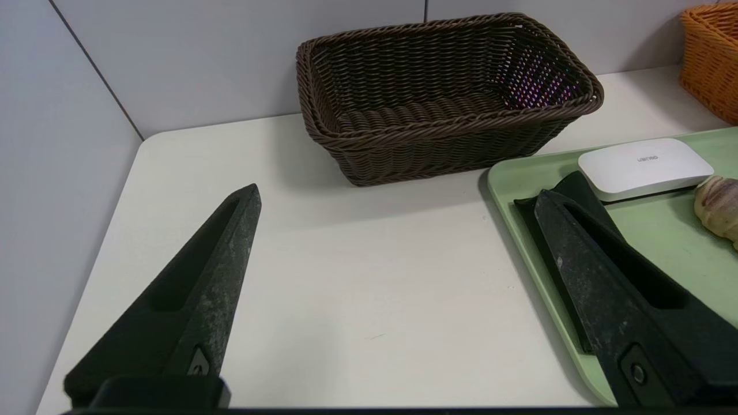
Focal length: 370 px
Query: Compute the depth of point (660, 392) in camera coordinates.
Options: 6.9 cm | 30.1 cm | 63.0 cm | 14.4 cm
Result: 6.9 cm
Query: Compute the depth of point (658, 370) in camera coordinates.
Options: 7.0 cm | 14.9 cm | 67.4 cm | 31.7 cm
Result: 7.0 cm
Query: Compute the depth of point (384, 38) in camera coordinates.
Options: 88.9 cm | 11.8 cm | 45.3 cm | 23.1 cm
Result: 45.3 cm
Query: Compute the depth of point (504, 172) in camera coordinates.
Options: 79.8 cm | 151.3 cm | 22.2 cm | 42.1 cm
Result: 42.1 cm
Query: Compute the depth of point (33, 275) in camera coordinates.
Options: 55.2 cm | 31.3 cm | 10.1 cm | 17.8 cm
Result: 31.3 cm
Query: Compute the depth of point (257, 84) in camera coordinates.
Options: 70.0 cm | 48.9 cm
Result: 48.9 cm
